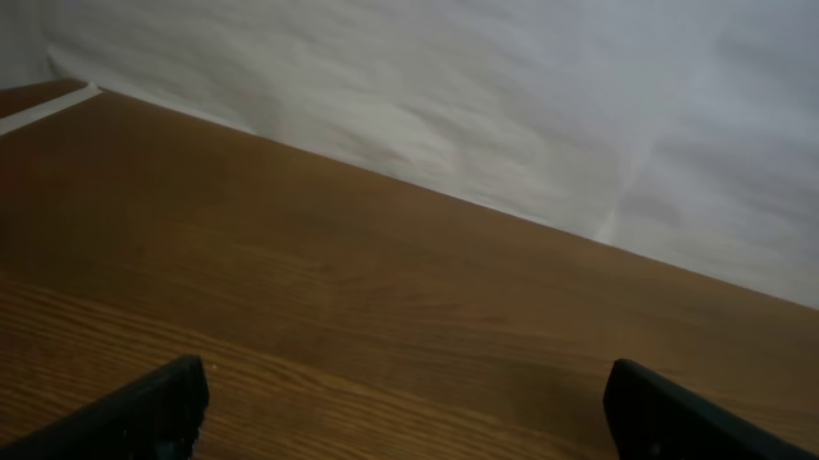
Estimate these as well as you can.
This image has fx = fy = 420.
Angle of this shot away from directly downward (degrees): 61 deg
